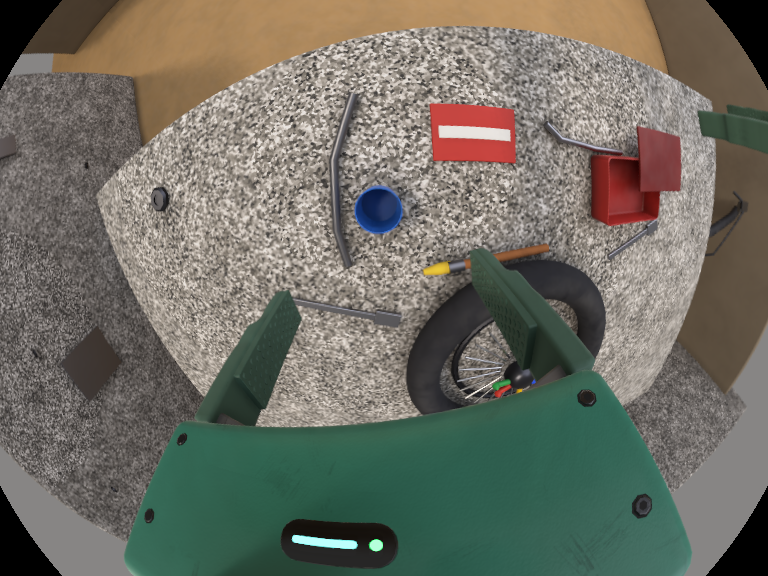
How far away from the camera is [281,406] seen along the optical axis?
60.0cm

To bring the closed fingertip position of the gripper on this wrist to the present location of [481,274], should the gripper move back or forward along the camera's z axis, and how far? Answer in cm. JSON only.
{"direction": "back", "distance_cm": 2.7}

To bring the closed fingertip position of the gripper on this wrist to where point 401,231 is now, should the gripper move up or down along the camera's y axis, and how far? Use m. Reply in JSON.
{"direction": "up", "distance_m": 0.085}

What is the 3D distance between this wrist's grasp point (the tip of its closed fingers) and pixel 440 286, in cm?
30.1

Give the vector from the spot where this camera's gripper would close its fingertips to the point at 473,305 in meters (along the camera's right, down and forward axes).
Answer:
(0.138, 0.027, 0.231)

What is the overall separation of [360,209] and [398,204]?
53 mm

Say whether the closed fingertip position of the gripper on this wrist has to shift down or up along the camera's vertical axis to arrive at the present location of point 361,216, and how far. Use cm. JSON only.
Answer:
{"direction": "up", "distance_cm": 9.6}

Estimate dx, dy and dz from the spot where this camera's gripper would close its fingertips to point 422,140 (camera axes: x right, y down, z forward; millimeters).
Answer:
(56, -206, 175)

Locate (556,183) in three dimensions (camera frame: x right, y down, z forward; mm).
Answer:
(285, -173, 340)

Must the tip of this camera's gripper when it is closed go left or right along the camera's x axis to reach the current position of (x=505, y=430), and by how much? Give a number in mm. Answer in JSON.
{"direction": "right", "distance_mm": 23}

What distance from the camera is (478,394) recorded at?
553 mm

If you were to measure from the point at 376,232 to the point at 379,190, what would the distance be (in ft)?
0.230

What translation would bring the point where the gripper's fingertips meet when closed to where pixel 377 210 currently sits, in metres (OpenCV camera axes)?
(-0.007, -0.111, 0.216)

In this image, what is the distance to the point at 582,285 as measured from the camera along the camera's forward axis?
35.8 cm

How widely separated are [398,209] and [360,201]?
53 mm

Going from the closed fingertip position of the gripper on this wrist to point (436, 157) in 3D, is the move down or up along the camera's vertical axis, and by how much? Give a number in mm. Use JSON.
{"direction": "up", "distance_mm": 183}

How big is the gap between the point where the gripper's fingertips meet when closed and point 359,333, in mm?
345

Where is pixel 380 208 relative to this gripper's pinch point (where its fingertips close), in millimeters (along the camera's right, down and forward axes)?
(-3, -113, 215)

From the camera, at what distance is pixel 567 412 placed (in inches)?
1.38

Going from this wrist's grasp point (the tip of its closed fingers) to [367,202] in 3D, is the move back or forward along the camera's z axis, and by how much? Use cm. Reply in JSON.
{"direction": "forward", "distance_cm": 21.1}
